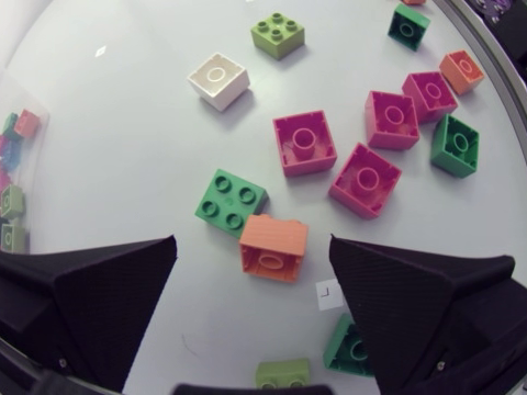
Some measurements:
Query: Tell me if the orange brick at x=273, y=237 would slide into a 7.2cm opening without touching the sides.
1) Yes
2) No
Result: 1
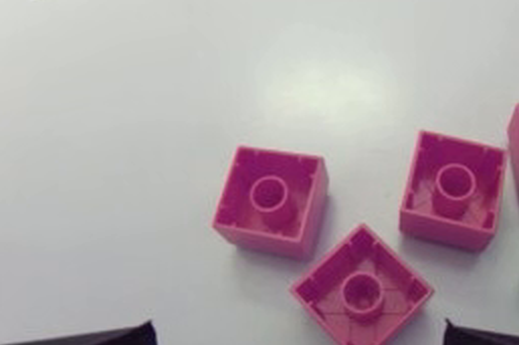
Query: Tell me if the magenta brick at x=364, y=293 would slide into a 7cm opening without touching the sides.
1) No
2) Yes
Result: 2
